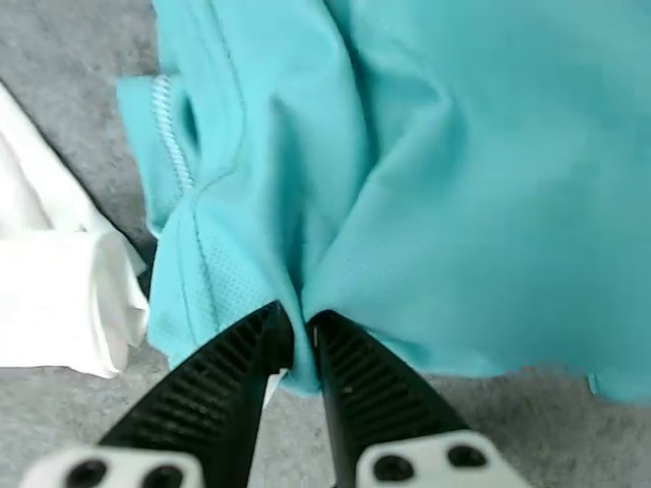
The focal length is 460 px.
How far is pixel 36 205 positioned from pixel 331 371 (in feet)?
0.487

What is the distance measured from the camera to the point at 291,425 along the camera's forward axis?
218 mm

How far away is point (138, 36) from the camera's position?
0.167m

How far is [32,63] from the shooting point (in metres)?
0.171

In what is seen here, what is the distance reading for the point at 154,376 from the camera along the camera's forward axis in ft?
0.697

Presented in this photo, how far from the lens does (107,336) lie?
174mm

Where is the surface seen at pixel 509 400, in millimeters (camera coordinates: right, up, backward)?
(89, -73, -211)

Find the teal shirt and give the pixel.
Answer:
[427,173]

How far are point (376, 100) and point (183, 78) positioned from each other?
0.218 feet

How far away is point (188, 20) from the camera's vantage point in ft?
0.501

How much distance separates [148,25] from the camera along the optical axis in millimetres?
166

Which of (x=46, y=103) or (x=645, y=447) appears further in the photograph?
(x=645, y=447)

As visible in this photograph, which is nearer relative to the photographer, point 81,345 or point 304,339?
point 304,339

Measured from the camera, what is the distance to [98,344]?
0.175m

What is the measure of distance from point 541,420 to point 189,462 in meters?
0.194

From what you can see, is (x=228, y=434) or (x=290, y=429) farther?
(x=290, y=429)

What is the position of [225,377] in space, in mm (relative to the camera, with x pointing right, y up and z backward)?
(-18, -29, -96)

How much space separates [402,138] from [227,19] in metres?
0.069
